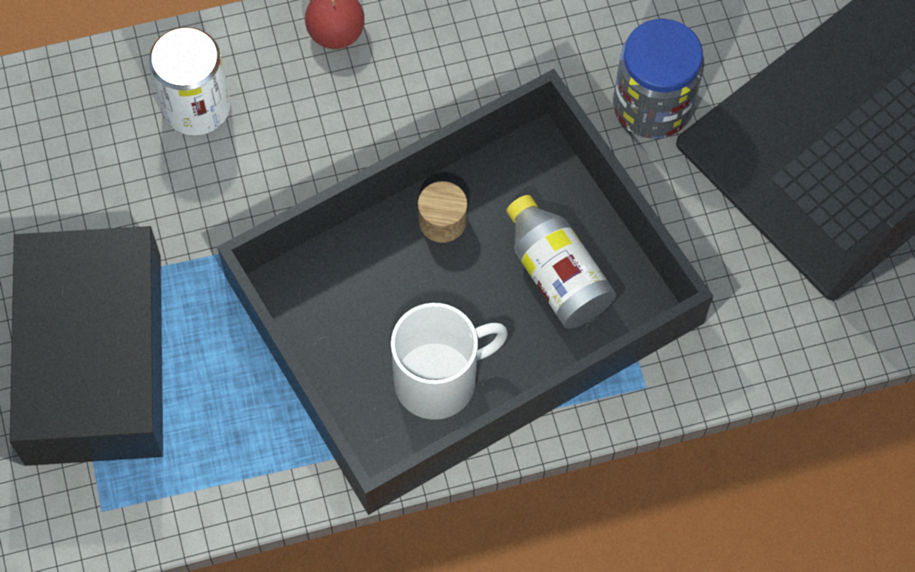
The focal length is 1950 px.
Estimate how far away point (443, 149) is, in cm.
203.5
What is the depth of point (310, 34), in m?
2.106
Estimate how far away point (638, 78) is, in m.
1.994
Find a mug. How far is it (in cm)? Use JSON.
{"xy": [438, 357], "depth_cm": 198.8}
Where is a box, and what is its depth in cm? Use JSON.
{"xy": [86, 346], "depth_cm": 191.4}
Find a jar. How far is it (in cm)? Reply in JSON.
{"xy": [658, 79], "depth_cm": 199.2}
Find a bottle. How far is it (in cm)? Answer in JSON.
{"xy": [559, 264], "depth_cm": 196.7}
